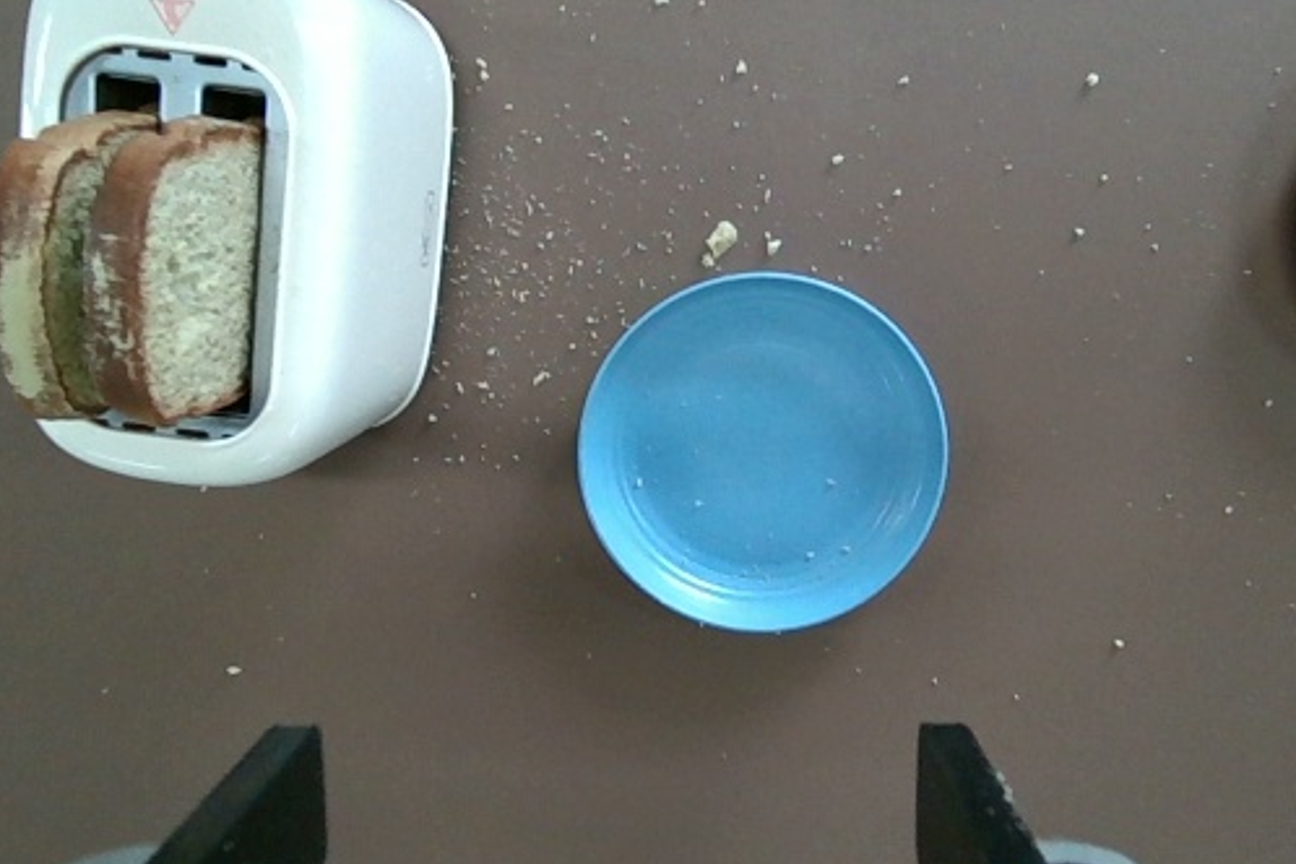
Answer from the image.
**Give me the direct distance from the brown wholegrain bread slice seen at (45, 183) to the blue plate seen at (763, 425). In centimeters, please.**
35.3 cm

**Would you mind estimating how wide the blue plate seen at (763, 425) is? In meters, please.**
0.197 m

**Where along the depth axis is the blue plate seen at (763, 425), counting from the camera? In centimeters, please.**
55.6 cm

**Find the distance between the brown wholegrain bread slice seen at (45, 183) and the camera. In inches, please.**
12.8 in

